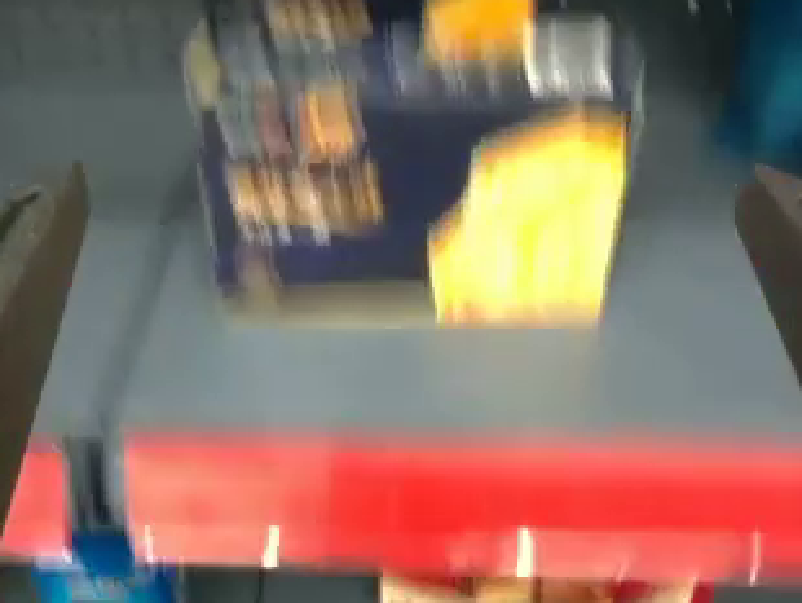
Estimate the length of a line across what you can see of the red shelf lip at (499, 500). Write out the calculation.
Physical size ≈ 4.9 cm
Opposite edges: (497, 574), (501, 439)
Apparent size = √((501 - 497)² + (574 - 439)²) = 135 px
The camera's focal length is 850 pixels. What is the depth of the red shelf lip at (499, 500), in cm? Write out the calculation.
Depth = focal length · physical size / apparent size = 850 · 4.9 / 135 = 30.9 cm
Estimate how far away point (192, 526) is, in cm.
31.8
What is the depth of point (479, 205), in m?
0.366
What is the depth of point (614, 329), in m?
0.369
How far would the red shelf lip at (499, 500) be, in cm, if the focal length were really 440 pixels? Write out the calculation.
Depth = focal length · physical size / apparent size = 440 · 4.9 / 135 = 16.0 cm
